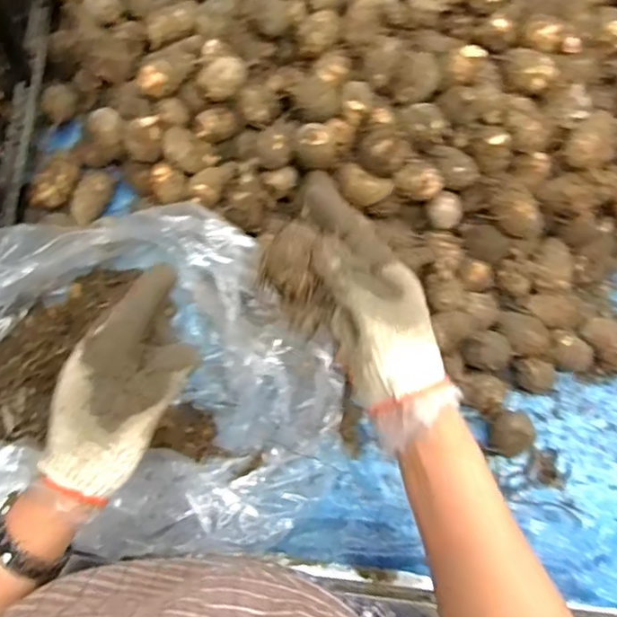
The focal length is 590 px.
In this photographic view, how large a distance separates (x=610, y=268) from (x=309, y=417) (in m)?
0.34

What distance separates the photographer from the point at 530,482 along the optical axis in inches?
23.21

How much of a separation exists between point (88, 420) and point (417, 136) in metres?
0.40

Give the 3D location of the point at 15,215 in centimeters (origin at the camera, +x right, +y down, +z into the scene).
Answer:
(-29.8, -9.4, 55.8)

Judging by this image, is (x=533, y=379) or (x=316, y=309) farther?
(x=533, y=379)

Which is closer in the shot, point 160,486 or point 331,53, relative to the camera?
point 160,486

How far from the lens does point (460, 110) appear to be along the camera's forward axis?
567 millimetres

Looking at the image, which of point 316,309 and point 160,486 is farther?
point 160,486

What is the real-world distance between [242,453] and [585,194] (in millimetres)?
396

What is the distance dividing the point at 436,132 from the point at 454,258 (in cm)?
11.9

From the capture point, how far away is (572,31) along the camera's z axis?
63.0cm

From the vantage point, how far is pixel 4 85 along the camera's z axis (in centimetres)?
53.4

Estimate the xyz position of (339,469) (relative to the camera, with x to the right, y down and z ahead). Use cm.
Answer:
(2.6, 15.2, 56.8)

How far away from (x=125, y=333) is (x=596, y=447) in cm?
46.7

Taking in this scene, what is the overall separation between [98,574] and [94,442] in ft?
0.29

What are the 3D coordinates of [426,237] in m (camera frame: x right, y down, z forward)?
(0.109, -0.069, 0.585)

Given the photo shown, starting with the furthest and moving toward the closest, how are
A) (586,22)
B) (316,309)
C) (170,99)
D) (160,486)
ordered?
(586,22), (170,99), (160,486), (316,309)

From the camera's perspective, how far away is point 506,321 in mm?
591

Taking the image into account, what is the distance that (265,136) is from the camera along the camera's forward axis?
532 millimetres

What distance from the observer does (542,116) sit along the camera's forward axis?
570 mm

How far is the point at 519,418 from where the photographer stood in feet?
1.88

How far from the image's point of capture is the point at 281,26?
566 millimetres

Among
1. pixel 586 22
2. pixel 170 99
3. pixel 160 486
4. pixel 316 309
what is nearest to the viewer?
pixel 316 309
